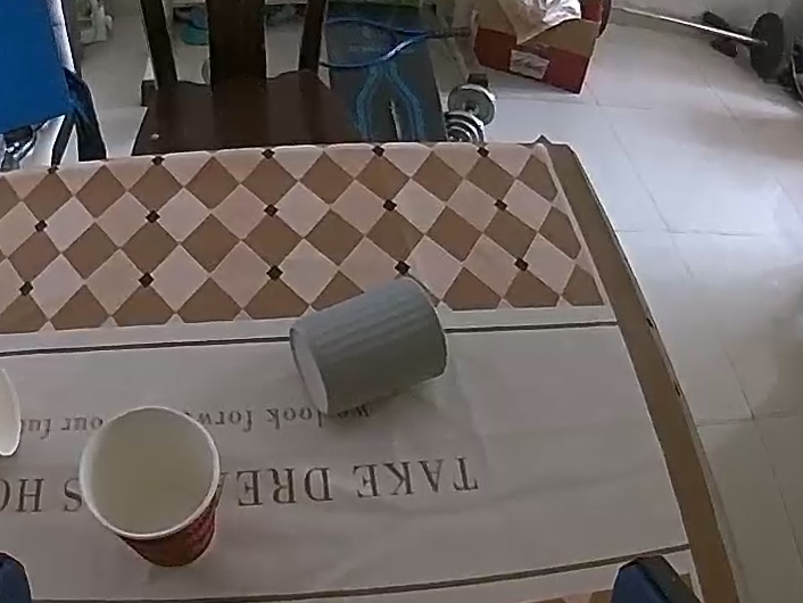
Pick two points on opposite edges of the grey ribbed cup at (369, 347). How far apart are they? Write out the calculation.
Actual size: about 7.9 cm
Edges: (351, 300), (389, 395)
Size in pixels = sqrt((389 - 351)^2 + (395 - 300)^2) = 102 px
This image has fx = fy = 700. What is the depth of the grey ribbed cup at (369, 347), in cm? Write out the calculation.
Depth = focal length * actual size / size in pixels = 700 * 7.9 / 102 = 54.2 cm
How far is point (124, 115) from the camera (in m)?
1.945
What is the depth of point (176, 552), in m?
0.457
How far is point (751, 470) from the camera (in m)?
1.331
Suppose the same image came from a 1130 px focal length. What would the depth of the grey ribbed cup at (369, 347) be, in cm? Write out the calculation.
Depth = focal length * actual size / size in pixels = 1130 * 7.9 / 102 = 87.5 cm
